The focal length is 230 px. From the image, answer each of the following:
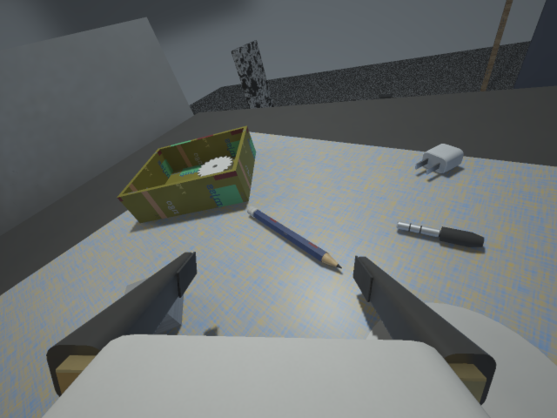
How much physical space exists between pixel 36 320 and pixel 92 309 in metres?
0.060

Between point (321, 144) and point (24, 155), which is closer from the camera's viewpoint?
point (321, 144)

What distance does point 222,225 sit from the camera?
0.257 meters

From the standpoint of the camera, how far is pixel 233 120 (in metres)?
0.523

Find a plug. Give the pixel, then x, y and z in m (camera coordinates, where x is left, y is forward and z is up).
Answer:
[446, 234], at (-0.122, 0.170, -0.019)

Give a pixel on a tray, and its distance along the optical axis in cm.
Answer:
(186, 167), 38.5 cm

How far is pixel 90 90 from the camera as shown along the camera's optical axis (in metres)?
0.477

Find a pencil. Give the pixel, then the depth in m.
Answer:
[293,237], 0.204 m

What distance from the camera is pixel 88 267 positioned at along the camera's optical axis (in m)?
0.259

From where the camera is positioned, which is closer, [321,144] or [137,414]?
[137,414]

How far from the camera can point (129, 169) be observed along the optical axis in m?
0.458

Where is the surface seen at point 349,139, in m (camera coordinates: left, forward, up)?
(-0.100, 0.329, 0.098)

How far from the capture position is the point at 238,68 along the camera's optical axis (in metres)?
2.302

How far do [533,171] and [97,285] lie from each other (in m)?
0.423

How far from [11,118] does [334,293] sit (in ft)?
1.917

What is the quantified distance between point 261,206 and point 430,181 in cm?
17.3

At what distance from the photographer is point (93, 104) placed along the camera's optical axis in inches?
19.12

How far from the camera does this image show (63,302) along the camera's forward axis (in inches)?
9.01

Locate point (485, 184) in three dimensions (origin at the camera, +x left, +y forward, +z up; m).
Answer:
(-0.184, 0.208, 0.022)

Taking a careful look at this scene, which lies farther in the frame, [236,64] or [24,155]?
[236,64]

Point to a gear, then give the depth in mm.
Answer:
(216, 165), 335 mm
